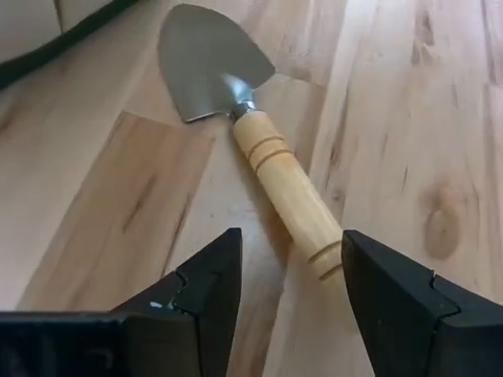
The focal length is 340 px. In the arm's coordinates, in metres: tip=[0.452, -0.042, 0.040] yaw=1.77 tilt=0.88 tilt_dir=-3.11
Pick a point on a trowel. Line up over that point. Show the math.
Trowel: at (255, 136)
Going straight down, the gripper lands at: (274, 274)
Offset right in the image ~ -0.011 m
Offset up in the image ~ 0.055 m
Image right, in the arm's axes = (cos(yaw), sin(yaw)) = (cos(1.77), sin(1.77)) = (-0.198, 0.980)
Image up, in the arm's axes = (-sin(yaw), cos(yaw)) = (-0.980, -0.198)
Move = offset right * image right + offset up * image up = -0.011 * (-0.198, 0.980) + 0.055 * (-0.980, -0.198) = (-0.052, -0.022) m
Goal = tip + move = (0.452, -0.042) + (-0.052, -0.022) = (0.400, -0.064) m
Length of the move = sqrt((-0.052)**2 + (-0.022)**2) = 0.056 m
Lined up before the move (within 0.02 m)? 0.056 >= 0.02, so no
